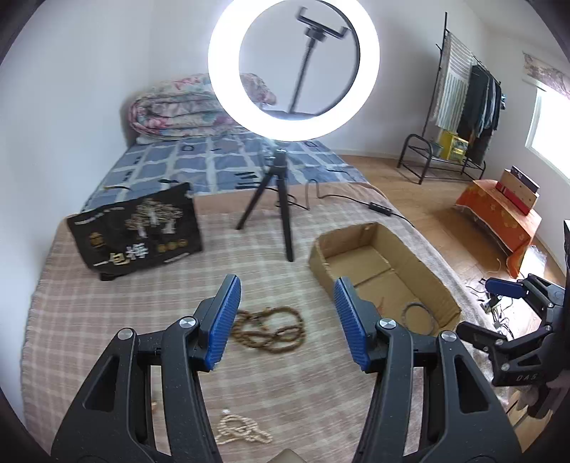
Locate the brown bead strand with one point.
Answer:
(271, 329)

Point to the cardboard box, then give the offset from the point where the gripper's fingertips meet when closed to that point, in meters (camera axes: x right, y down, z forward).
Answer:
(440, 285), offset (0.274, 0.072, 0.177)

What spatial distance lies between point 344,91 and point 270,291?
35.5 centimetres

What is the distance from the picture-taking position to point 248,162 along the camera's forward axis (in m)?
0.790

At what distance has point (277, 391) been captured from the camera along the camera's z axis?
224 millimetres

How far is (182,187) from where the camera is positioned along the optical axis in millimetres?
314

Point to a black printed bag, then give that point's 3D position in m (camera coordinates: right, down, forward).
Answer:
(137,229), at (-0.243, 0.008, 0.303)

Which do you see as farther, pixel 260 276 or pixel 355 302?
pixel 260 276

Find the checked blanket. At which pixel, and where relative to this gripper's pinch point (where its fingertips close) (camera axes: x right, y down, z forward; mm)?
(107, 313), offset (-299, 115, 125)

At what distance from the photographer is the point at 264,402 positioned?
21.0cm

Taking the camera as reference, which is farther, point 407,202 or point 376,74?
point 407,202

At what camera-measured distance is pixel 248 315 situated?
30.6 centimetres

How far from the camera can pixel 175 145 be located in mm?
887

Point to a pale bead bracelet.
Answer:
(242,429)

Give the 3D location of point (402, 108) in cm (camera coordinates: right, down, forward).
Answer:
(114.9, -114.2, 171.3)

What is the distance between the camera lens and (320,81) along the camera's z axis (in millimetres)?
1420

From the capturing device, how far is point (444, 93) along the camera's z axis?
1259 mm

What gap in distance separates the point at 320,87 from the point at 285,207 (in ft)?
4.968

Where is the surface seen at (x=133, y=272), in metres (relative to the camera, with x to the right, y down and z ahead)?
(-0.283, 0.090, 0.332)

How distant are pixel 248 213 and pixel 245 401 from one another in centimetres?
34.5

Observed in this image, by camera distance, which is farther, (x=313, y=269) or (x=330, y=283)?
(x=313, y=269)

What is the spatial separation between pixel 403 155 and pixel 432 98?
655 millimetres
